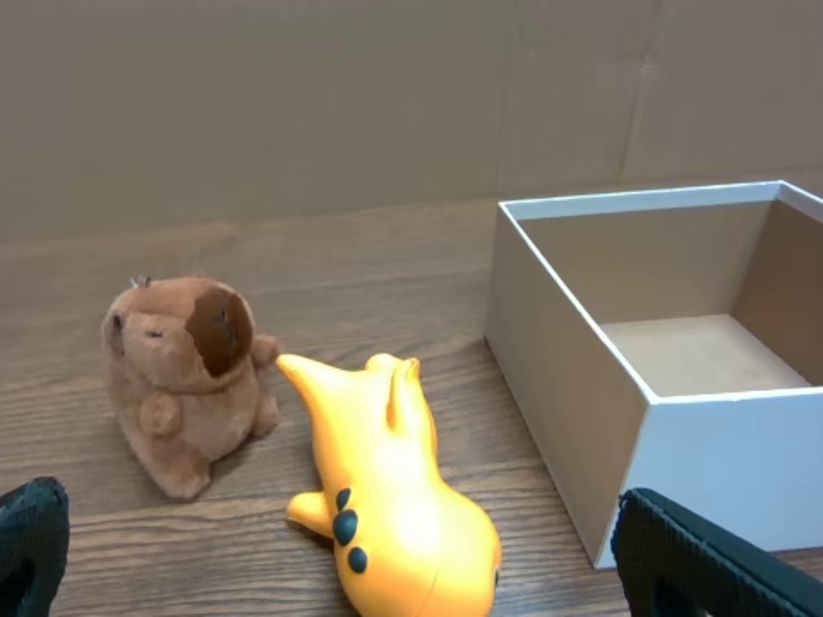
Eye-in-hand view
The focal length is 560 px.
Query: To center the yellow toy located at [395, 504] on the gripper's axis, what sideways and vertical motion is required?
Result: The alignment correction needed for the yellow toy located at [395, 504] in the gripper frame is 0.019 m right and 0.088 m down.
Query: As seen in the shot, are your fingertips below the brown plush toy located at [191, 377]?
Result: Yes.
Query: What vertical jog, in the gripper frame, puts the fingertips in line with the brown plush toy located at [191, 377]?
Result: The up/down move of the end effector in its own frame that lines it up with the brown plush toy located at [191, 377] is 0.071 m down.
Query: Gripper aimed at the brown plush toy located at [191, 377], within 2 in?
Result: No
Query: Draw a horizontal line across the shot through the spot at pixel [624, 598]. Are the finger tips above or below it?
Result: In the shot, the finger tips are above the spot at pixel [624, 598].
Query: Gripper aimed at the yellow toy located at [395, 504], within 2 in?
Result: No
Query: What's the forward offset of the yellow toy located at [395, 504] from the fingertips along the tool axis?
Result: Ignoring sideways offset, the yellow toy located at [395, 504] is ahead of the fingertips along the gripper's axis by 0.088 m.
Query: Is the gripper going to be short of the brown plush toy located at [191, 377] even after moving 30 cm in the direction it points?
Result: No
